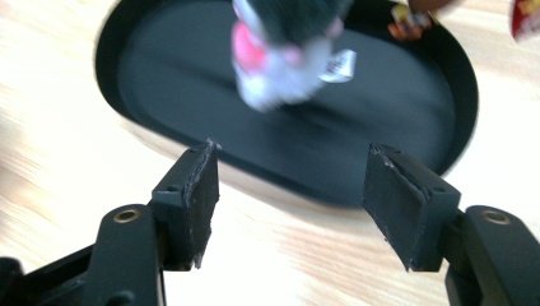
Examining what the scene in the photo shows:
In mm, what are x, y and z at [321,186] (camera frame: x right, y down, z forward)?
(38, 24, 200)

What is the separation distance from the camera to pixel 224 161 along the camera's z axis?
21.8 centimetres

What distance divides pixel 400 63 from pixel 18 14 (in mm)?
396

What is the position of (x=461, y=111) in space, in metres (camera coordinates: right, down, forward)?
(0.130, -0.028, 0.185)

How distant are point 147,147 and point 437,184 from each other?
220 millimetres

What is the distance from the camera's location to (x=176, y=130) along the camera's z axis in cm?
23.1

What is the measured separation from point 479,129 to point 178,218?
0.213 metres

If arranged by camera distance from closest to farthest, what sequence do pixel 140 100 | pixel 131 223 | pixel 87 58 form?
pixel 131 223 < pixel 140 100 < pixel 87 58

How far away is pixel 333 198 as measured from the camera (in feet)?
0.645

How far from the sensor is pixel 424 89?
20.4 cm

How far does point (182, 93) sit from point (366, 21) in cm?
16.3

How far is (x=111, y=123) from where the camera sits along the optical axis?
24.7 cm

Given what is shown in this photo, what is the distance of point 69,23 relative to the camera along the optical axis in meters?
0.287

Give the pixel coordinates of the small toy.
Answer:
(279, 64)

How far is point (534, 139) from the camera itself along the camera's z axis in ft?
0.608

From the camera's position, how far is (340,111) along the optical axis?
21.1 cm

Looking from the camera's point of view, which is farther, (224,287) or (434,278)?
(224,287)

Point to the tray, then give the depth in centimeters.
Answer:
[159, 96], 24.3 centimeters

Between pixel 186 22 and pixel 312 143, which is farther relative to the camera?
pixel 186 22
